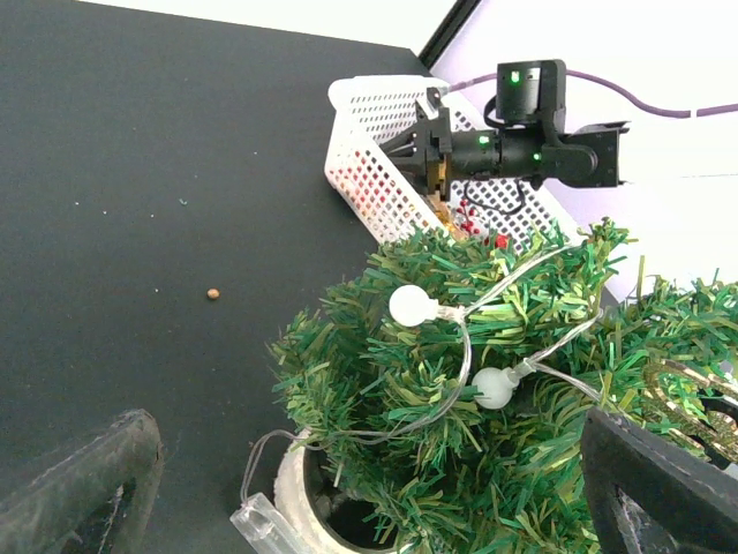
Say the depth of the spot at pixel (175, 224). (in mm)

399 mm.

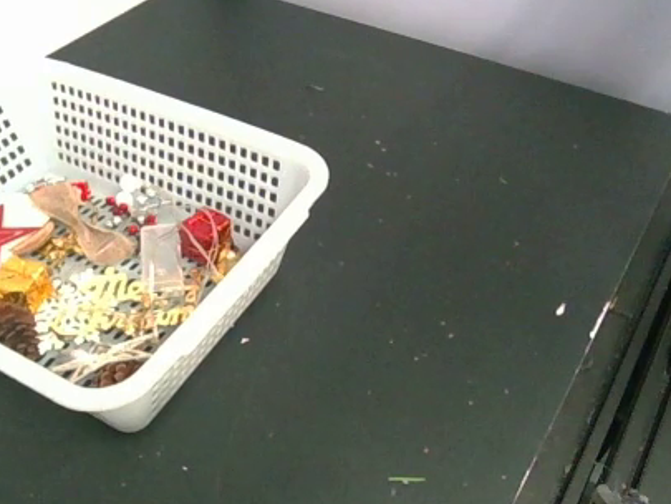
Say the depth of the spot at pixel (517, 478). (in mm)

430 mm.

